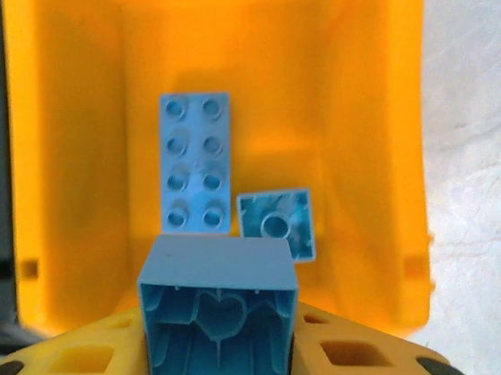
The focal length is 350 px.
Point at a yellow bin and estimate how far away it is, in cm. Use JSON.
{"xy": [358, 110], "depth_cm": 12.0}
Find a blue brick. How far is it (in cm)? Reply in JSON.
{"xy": [217, 319], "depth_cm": 7.3}
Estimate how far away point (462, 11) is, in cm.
16.5
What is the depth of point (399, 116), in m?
0.097
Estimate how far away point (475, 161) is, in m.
0.169
